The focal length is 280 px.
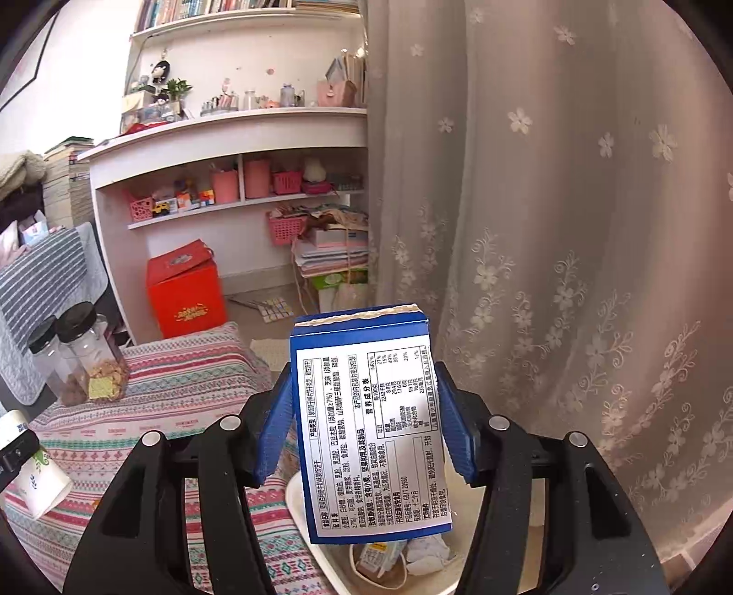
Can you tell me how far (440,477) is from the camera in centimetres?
8.8

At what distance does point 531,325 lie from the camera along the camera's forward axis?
0.41m

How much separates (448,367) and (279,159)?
0.96 metres

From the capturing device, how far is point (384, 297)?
73.0cm

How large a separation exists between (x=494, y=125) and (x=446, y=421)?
1.295ft

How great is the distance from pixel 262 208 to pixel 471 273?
1.00m

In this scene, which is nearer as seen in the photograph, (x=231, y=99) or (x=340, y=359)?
(x=340, y=359)

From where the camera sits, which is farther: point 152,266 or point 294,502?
point 152,266

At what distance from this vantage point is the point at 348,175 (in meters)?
1.04

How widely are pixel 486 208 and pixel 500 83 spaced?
7.73 inches

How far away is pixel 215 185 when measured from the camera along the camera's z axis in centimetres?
88.2

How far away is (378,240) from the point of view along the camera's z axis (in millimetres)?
783

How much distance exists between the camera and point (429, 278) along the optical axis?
656mm

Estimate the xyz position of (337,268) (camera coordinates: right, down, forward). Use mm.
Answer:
(-96, -100, 917)

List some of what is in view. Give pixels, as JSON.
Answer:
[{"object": "wrapper", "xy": [378, 556]}, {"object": "lace curtain", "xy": [572, 274]}, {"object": "white trash bin", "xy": [320, 554]}]

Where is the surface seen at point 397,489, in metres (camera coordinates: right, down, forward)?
(0.011, 0.071, 0.088)

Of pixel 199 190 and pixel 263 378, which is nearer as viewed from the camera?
pixel 263 378

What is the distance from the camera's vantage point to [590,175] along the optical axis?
264mm
